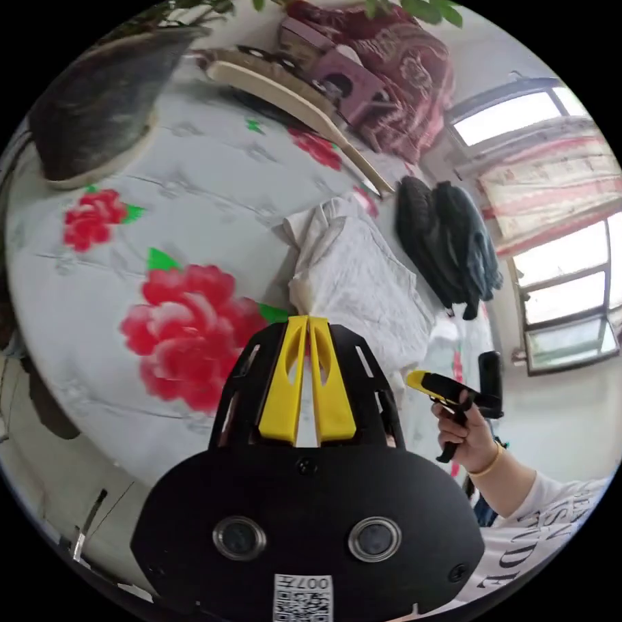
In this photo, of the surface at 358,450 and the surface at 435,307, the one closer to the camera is the surface at 358,450.
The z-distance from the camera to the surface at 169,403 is 12.3 cm.
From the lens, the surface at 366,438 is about 5.7 cm away.
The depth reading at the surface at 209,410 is 14.1 cm.
